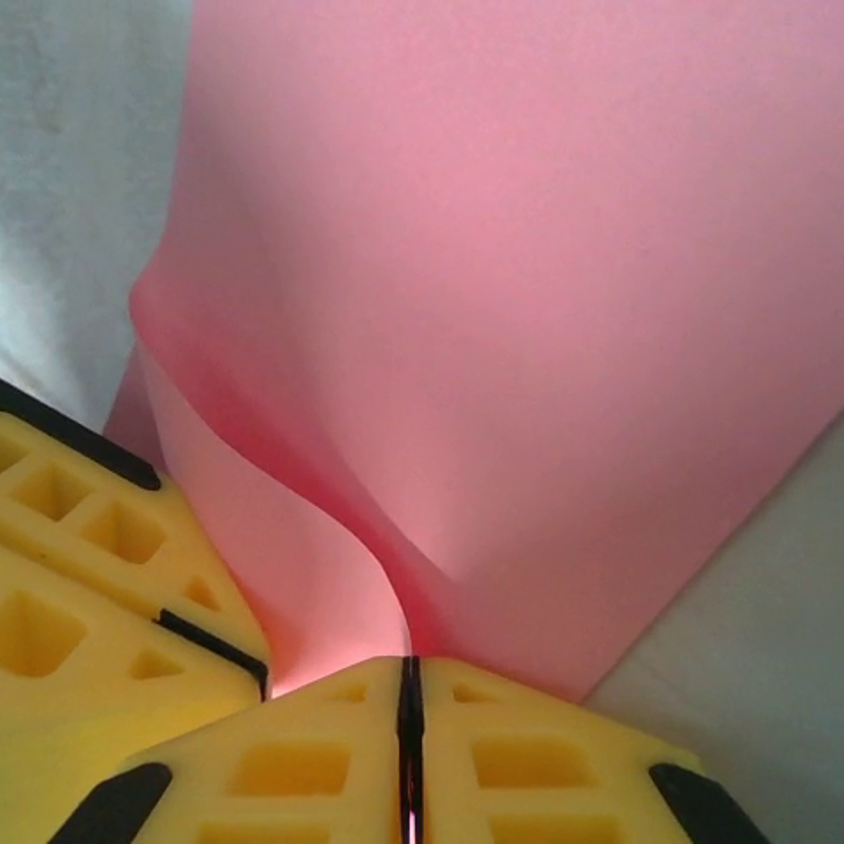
**Question:** Looking through the gripper camera, what's the vertical distance between the gripper's aim line and the pink paper at (x=524, y=280) (inches)? Round it.
**Answer:** Up: 2 in

**Question:** Which way must you shift to be aligned with the pink paper at (x=524, y=280): left or right?
**Answer:** Right

**Question:** Give me the range from the camera to the pink paper at (x=524, y=280). Use inches. Round it.
**Answer:** 3 in

